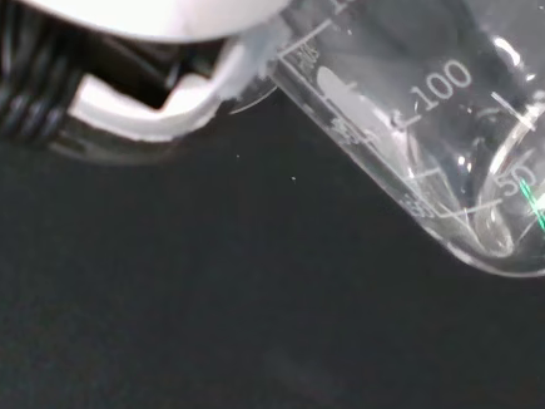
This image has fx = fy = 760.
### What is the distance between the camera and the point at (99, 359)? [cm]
~23.9 cm

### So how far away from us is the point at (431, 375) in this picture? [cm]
~22.4 cm

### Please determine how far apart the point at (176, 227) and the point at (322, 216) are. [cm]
~4.7 cm

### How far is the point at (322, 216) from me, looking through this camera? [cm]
~24.0 cm

